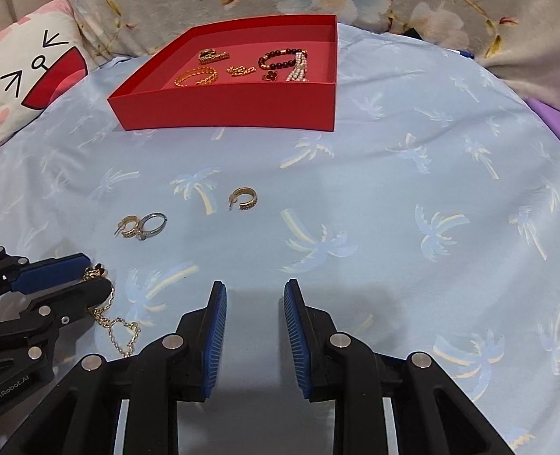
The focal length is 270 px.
Depth difference? pixel (319,47) vs. pixel (114,348). Use mm.
Approx. 217 millimeters.

Is it the light blue palm-print cloth at (428,192) or pixel (316,27) that's farther from the camera?
Pixel (316,27).

In this photo, does pixel (140,82) lie less than 500 millimeters from the point the shot was taken from?
Yes.

Hey, which is nearer the camera, pixel (268,454) or pixel (307,89)?
Pixel (268,454).

